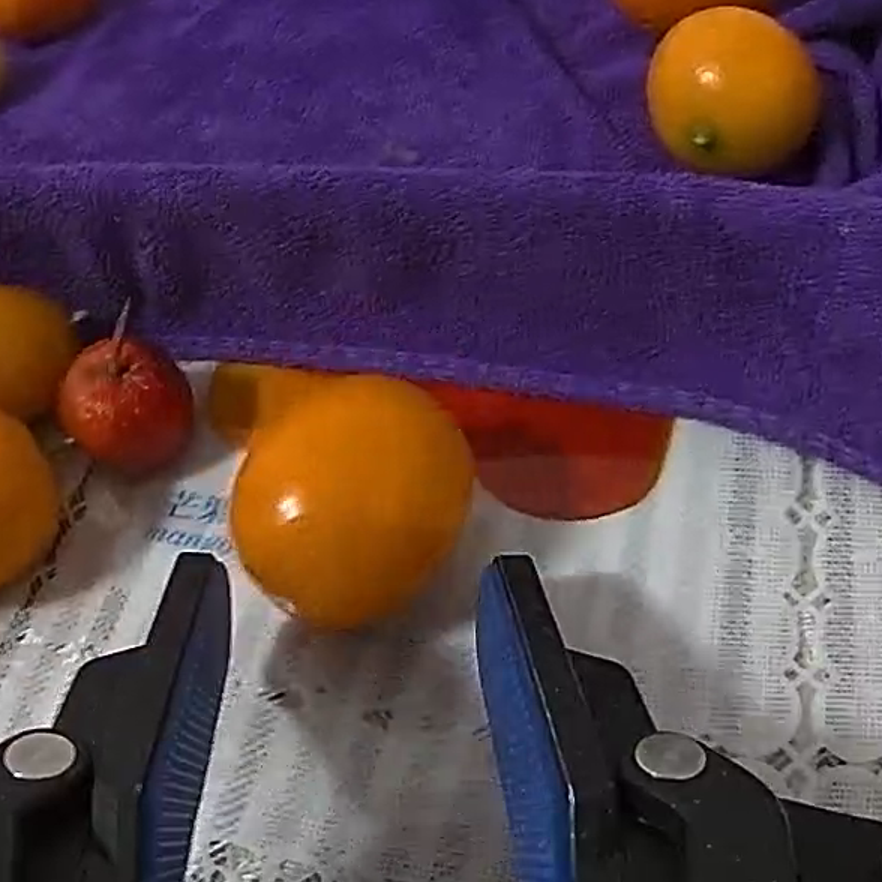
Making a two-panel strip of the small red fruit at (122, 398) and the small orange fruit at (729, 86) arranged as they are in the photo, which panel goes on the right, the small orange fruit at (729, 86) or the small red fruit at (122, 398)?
The small orange fruit
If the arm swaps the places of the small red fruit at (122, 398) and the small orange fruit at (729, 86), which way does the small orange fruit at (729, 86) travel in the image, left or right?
Left
